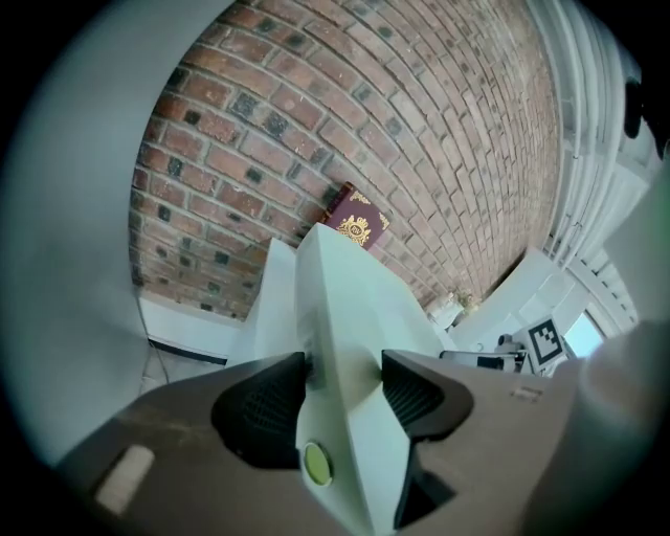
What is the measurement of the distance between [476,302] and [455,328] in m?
0.699

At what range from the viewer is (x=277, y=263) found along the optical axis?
0.325 metres

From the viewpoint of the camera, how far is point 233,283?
0.432 m

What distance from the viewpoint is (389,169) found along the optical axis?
350 mm

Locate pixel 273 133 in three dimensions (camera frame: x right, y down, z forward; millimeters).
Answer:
(-130, -274, 242)

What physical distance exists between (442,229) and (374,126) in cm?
43.9

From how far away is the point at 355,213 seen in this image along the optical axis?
14.00 inches

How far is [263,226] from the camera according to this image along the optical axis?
0.360 m

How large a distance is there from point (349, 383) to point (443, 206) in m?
0.598

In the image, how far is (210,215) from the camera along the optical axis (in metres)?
0.299

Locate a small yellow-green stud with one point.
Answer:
(316, 461)

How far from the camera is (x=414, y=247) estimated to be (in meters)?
0.550

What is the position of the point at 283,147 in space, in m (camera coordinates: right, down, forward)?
(-0.114, -0.254, 0.265)

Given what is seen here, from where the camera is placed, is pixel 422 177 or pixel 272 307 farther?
pixel 422 177

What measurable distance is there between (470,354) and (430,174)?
462mm

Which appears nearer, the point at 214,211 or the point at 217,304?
the point at 214,211

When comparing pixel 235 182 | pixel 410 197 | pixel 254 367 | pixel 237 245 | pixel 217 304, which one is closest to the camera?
pixel 254 367

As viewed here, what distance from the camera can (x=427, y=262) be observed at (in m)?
0.626
